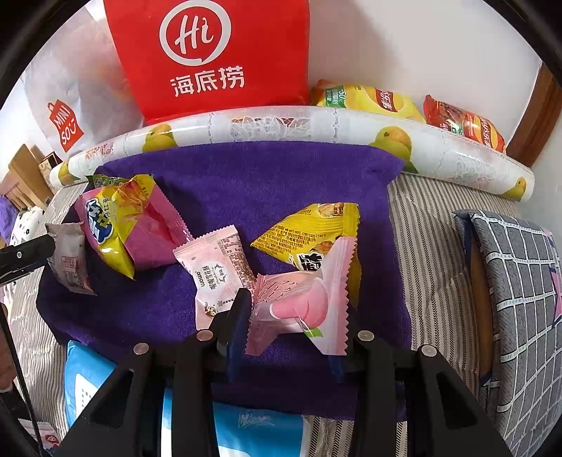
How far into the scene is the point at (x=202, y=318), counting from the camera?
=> 12.7 centimeters
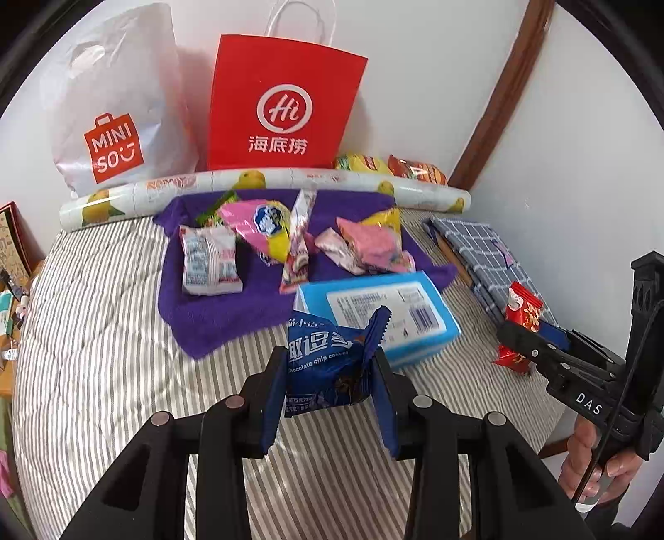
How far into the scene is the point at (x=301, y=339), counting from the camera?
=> 11.7 centimeters
